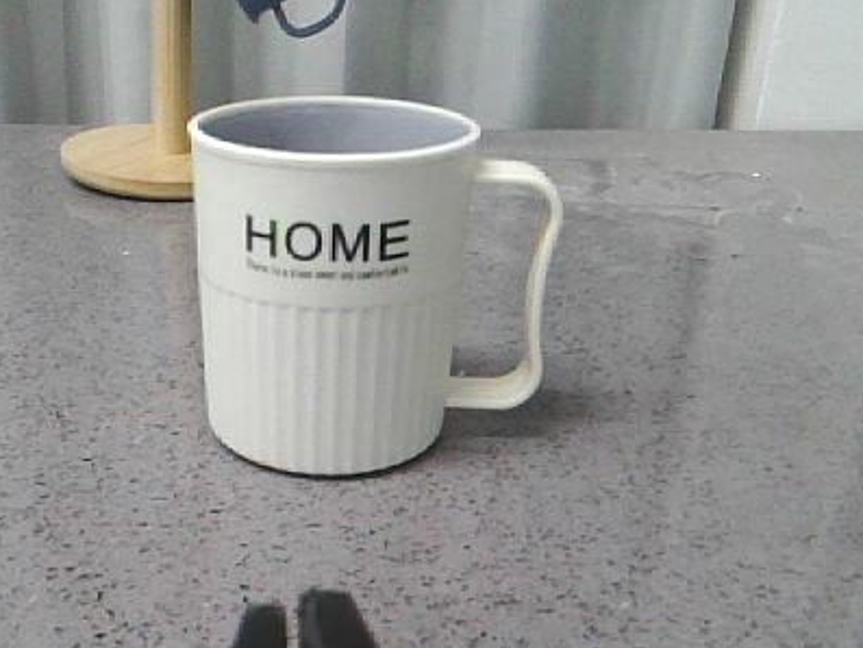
Q1. How wide is the cup at [335, 285] where the fingers would close on it? Round it.
A1. 0.10m

Q2. Depth of the cup at [335, 285] from the viewer? Round it.
A2. 0.29m

